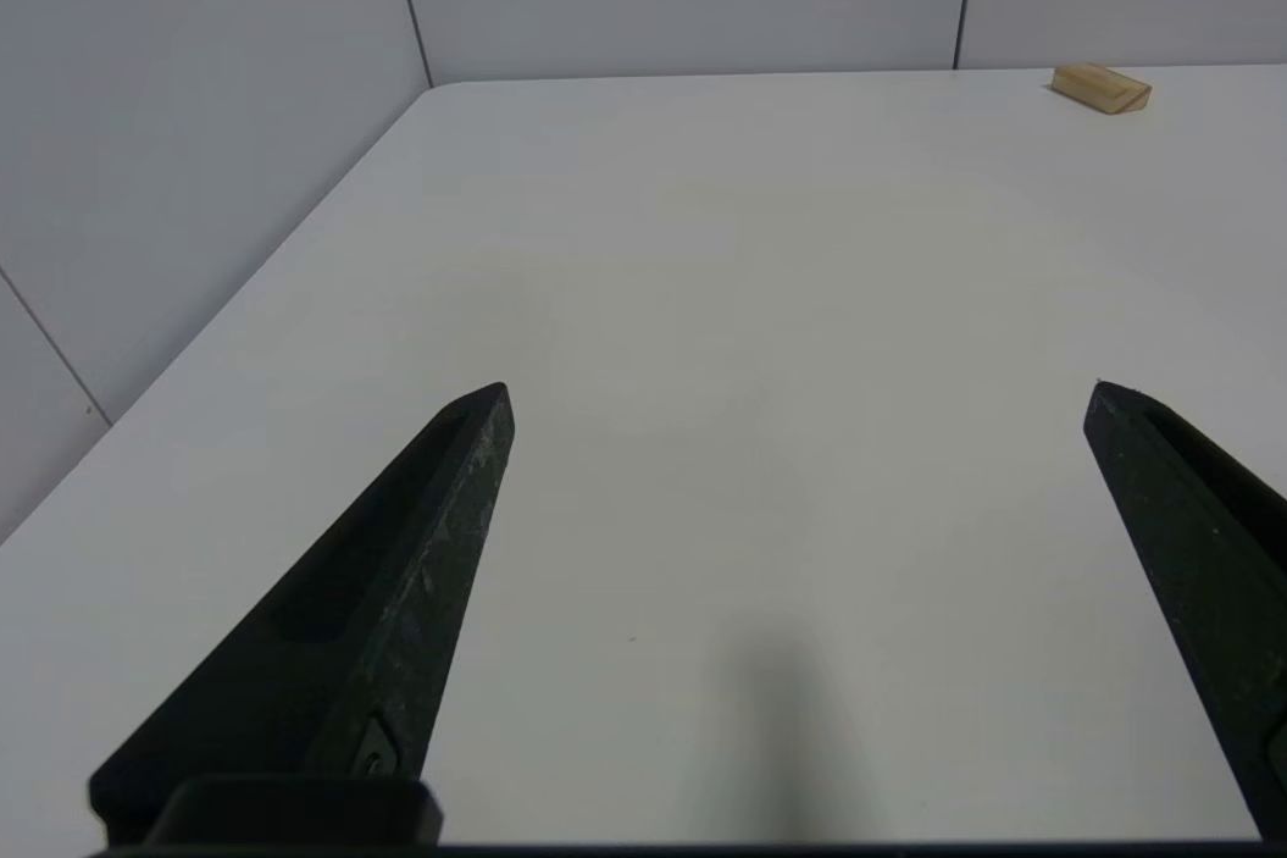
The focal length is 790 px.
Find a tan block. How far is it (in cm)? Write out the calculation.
Location: (1102, 88)
Opposite edges: (1054, 70), (1145, 106)
Span in pixels = sqrt((1145 - 1054)**2 + (106 - 70)**2) = 98 px
Physical span ~ 6.6 cm
Depth = focal length * physical span / span in pixels = 790 * 6.6 / 98 = 53.2 cm
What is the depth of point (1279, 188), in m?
0.439
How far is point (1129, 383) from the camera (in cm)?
32.3
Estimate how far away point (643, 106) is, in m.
0.555
